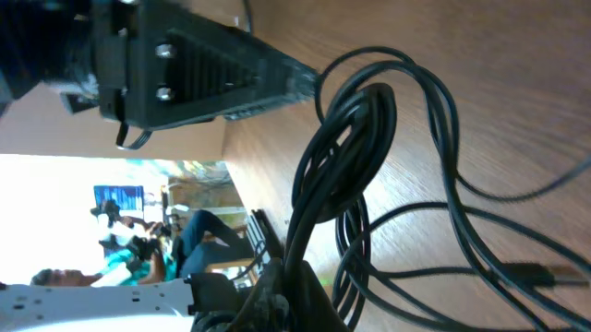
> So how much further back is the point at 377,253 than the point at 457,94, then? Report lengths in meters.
By about 0.079 metres.
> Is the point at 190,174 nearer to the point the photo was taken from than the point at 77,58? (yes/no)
no
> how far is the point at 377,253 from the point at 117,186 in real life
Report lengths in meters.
The distance is about 2.487 metres.
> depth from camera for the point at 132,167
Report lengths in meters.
The depth is 2.407 metres.
